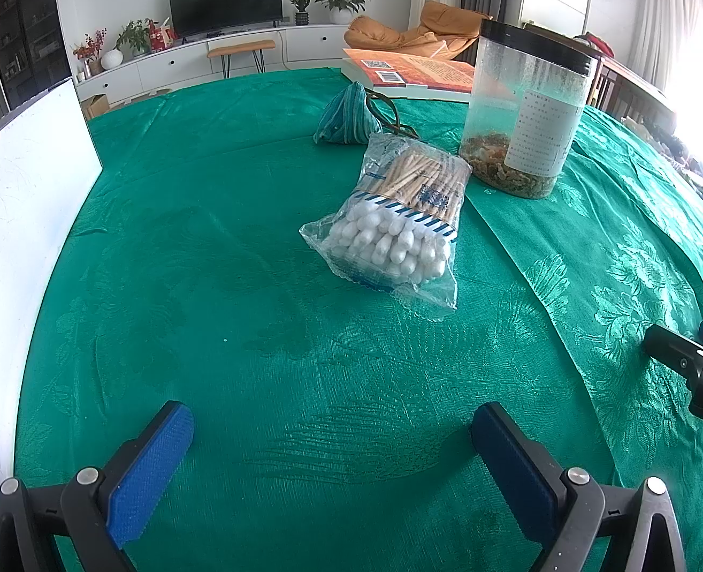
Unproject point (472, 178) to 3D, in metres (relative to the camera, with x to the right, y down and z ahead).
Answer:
(0.091, -0.081, 0.227)

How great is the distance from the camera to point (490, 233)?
0.187 m

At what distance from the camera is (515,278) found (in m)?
0.165

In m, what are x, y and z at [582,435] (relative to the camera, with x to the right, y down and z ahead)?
(0.105, 0.063, 0.109)

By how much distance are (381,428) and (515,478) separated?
0.054 meters

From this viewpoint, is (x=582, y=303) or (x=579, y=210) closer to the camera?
(x=582, y=303)

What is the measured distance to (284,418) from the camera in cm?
11.3

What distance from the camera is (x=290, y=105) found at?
30.3cm

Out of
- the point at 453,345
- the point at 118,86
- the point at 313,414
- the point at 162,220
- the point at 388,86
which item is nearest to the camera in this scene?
the point at 313,414

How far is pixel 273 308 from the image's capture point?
14.5cm

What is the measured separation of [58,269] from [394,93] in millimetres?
354

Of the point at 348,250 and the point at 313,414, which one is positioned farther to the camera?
the point at 348,250

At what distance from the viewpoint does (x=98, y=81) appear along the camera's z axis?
63.99 inches

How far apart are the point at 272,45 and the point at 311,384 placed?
247.7 centimetres

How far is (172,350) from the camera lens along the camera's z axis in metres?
0.128

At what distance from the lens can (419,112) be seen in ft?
0.993

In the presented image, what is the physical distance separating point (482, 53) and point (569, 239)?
14.1 centimetres

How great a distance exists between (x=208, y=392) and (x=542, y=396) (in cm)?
14.2

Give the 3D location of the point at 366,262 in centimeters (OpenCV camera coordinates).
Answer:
(0.7, -1.0, 14.0)

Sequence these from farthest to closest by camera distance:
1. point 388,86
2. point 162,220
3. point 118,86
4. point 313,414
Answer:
point 118,86, point 388,86, point 162,220, point 313,414

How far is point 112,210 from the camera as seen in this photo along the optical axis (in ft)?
0.632

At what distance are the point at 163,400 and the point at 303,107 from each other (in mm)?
296
